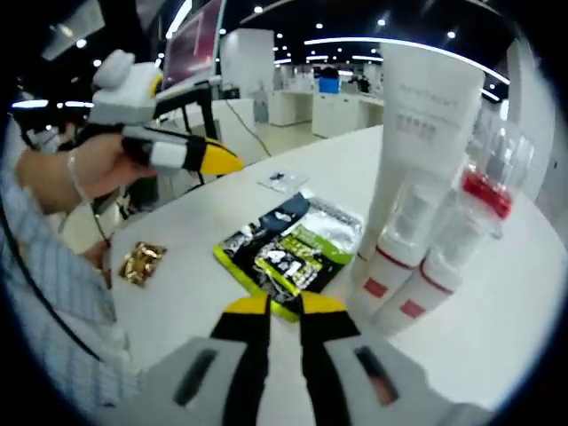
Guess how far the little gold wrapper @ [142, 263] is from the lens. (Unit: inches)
7 inches

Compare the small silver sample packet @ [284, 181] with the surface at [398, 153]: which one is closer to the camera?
the surface at [398, 153]

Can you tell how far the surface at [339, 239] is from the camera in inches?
8 inches

